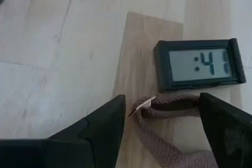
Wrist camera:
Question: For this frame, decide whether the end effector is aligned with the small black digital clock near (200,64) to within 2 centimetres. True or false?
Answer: false

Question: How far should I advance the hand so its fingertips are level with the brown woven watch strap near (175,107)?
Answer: approximately 0.4 inches

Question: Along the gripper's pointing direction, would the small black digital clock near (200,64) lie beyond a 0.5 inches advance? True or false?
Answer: true

